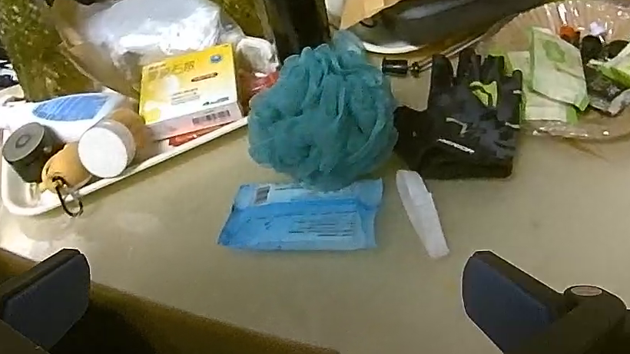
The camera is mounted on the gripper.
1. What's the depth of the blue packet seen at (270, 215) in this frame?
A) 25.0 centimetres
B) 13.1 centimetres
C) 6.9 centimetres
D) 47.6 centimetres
D
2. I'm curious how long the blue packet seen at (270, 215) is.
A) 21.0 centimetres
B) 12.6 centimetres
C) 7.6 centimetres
B
